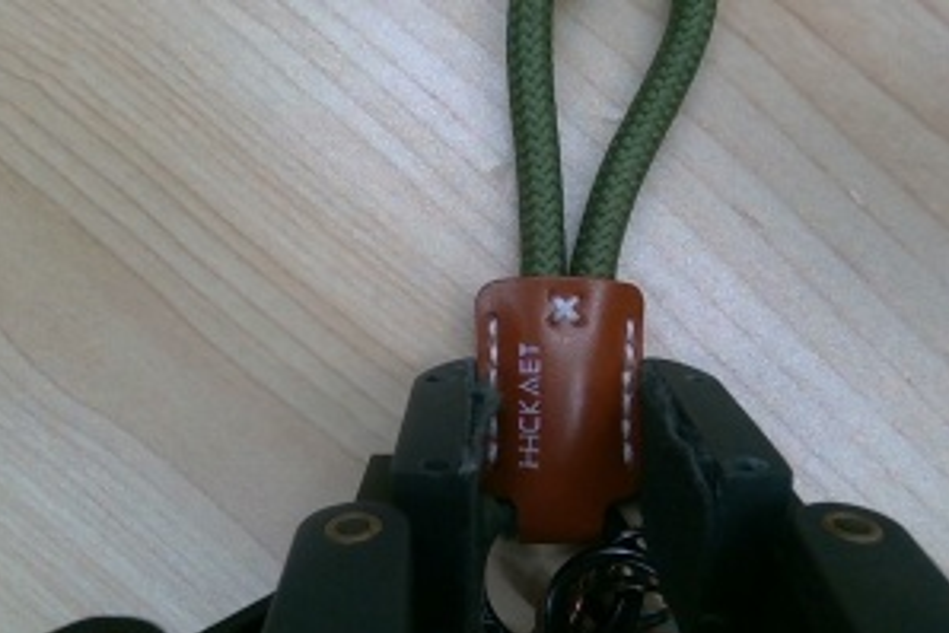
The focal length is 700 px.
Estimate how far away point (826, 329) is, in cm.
11.1
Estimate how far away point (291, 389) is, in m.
0.111
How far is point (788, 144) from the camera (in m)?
0.112
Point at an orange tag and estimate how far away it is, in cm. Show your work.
Pixel: (558, 326)
Opposite edges: (558, 278), (558, 542)
Size in the image = 542 - 278 = 264 px
Physical size ~ 3.3 cm
Depth = focal length * physical size / size in the image = 700 * 3.3 / 264 = 8.8 cm
